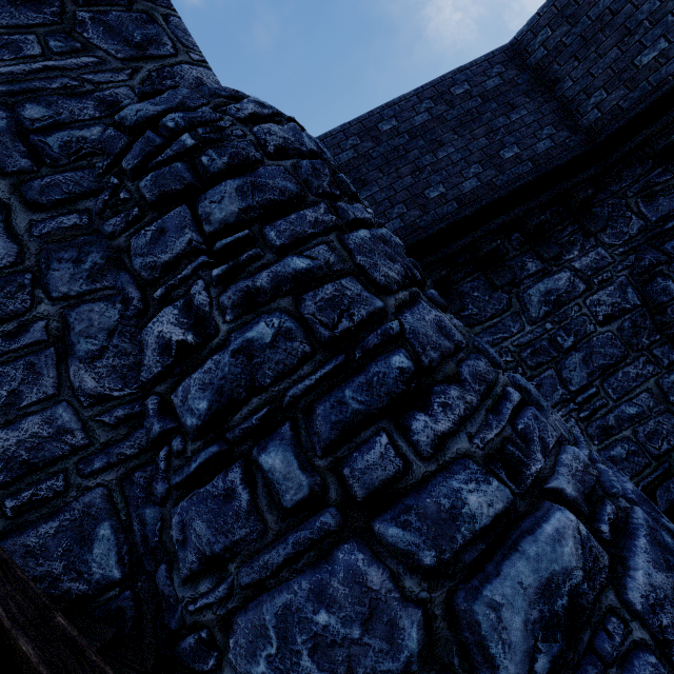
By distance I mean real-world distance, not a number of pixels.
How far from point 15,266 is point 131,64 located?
2344 millimetres

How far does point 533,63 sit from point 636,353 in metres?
5.41

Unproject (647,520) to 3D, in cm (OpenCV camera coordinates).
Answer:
(200, 118, 217)

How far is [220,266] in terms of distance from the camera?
2393 mm

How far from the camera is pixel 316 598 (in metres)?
1.68

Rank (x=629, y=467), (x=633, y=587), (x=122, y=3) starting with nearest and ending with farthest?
1. (x=633, y=587)
2. (x=122, y=3)
3. (x=629, y=467)

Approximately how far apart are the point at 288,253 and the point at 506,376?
6.44 ft

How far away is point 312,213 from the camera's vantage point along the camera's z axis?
273cm

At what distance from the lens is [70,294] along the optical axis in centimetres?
248

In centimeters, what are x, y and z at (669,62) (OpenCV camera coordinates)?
(503, -416, 511)

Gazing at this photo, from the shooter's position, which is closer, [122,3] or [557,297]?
[122,3]

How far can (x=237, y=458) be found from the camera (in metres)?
2.05

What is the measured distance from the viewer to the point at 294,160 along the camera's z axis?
298cm

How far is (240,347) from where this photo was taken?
217 cm

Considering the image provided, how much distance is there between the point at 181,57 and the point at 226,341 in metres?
3.31

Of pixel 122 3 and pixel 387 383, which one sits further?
pixel 122 3

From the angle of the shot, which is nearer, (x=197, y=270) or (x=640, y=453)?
(x=197, y=270)

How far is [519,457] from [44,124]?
454cm

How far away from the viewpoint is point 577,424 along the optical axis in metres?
5.32

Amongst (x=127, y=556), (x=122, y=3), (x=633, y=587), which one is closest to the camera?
(x=633, y=587)

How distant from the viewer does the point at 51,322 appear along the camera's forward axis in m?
2.39

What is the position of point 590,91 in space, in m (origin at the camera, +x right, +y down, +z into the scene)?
(4.28, -4.16, 5.70)

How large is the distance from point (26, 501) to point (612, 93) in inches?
349
